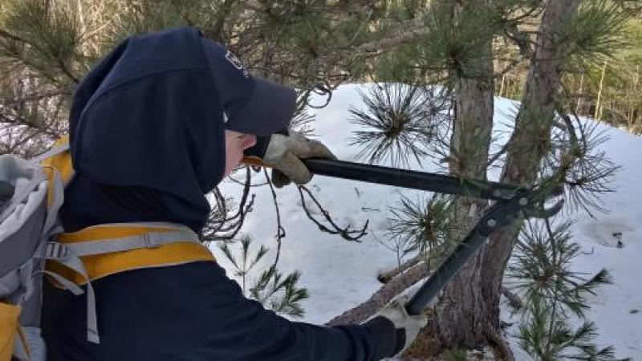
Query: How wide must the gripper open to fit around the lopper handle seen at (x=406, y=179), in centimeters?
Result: 3.4 cm
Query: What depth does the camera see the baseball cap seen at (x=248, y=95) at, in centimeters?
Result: 181.6 cm
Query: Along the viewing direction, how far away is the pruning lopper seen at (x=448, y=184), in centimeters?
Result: 210.7 cm
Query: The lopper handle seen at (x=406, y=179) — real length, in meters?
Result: 0.544 m
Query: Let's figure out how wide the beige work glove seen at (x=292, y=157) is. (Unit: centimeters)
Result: 12.2 cm
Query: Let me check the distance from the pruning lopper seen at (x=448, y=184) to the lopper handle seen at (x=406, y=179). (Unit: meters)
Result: 0.085 m
